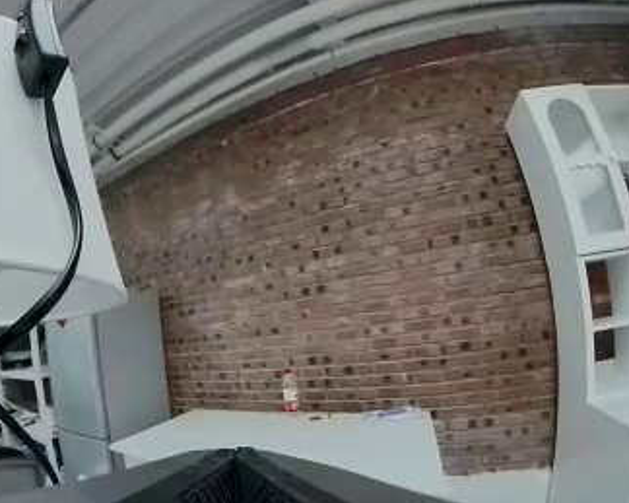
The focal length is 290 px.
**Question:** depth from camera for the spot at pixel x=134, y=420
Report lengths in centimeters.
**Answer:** 118.2 cm

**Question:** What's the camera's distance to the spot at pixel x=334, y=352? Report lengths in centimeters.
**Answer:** 135.7 cm

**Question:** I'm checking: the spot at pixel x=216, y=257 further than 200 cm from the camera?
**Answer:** no

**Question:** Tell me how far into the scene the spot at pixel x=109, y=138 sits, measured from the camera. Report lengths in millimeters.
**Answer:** 1544 mm

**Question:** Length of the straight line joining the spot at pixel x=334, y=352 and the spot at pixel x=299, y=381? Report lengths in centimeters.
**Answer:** 23.3 cm

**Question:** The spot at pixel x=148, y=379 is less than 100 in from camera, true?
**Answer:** yes

